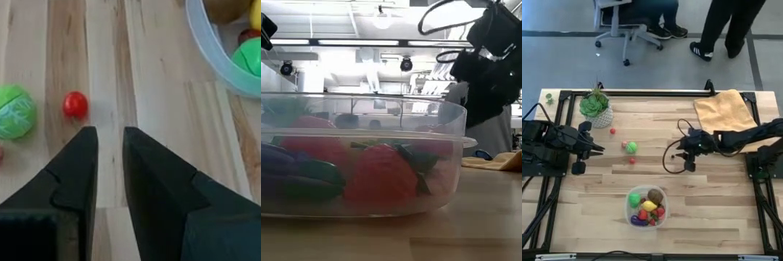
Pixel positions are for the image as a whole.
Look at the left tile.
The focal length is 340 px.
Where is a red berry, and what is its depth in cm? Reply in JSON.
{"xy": [74, 104], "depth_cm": 30.1}
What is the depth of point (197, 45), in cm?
34.2
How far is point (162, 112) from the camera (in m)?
0.309
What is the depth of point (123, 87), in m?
0.322
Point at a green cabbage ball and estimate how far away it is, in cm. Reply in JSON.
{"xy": [6, 113], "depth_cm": 27.9}
